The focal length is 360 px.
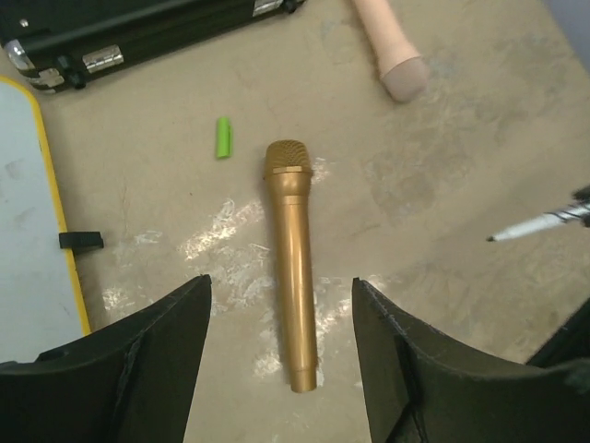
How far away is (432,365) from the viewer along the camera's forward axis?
2.68 inches

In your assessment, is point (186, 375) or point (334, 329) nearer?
point (186, 375)

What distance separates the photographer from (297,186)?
0.333m

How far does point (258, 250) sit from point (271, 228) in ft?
0.085

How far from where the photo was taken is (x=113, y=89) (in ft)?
1.139

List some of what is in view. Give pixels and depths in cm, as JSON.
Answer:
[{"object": "green cap", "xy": [223, 137], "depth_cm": 35.7}]

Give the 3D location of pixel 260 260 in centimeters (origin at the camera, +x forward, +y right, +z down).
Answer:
(35.7, -4.0, 3.6)

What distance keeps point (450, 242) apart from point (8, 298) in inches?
16.34

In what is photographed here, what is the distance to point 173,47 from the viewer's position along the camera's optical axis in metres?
0.355

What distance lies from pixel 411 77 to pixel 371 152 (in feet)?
0.293

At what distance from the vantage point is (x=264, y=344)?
0.346 m

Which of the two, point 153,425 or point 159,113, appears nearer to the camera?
point 153,425

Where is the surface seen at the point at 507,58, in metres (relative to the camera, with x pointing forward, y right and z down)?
(0.477, 0.277, -0.222)

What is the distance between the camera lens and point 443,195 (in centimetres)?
42.0

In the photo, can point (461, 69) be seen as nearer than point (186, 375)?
No

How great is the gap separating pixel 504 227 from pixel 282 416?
1.096ft

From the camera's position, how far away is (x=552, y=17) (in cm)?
51.1

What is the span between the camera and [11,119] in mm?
289
